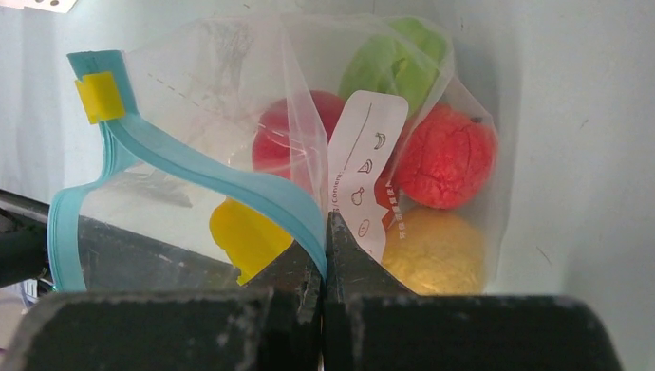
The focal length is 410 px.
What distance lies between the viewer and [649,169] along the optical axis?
0.252 m

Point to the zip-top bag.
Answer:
(206, 105)

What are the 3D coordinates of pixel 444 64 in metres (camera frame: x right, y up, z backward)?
(0.080, 0.083, -0.276)

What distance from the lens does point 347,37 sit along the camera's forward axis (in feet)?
1.034

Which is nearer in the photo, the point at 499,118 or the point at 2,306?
the point at 499,118

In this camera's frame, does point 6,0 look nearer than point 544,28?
No

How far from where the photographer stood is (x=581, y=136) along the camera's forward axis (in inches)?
10.43

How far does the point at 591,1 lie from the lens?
0.828ft

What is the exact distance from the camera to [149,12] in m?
0.406

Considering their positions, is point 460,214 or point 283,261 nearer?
point 283,261

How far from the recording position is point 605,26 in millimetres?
251

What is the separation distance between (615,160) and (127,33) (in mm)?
451

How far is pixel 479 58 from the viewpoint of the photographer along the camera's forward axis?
0.933 feet

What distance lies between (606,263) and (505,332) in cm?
29.4

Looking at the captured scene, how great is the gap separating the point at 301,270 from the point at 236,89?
0.296m

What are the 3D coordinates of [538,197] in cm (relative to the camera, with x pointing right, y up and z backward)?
(14.6, -0.8, -28.1)

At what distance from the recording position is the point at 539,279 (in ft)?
0.944

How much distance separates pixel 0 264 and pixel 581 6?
599 millimetres
